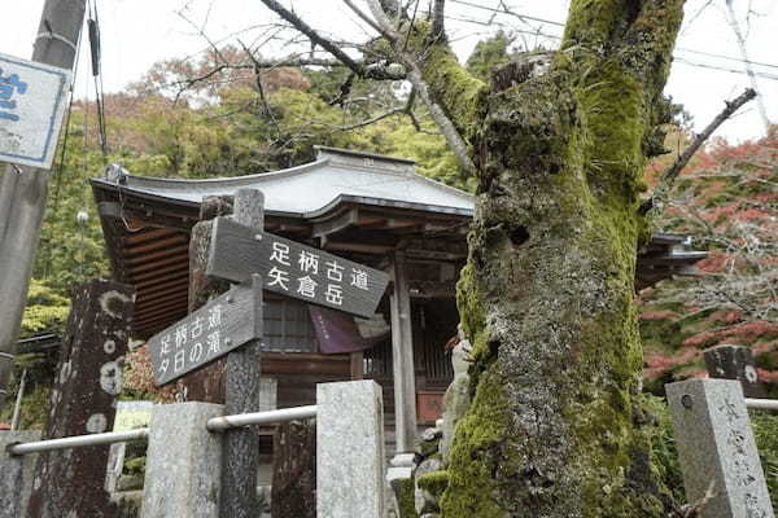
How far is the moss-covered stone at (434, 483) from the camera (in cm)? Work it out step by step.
Edge pixels: (416, 482), (448, 482)
Real size ≈ 22.6 cm
Size in the image = 448 - 416 = 32 px
Focal length ≈ 550 px
Distance from the camera = focal length · real size / size in the image = 550 · 22.6 / 32 = 388.4 cm
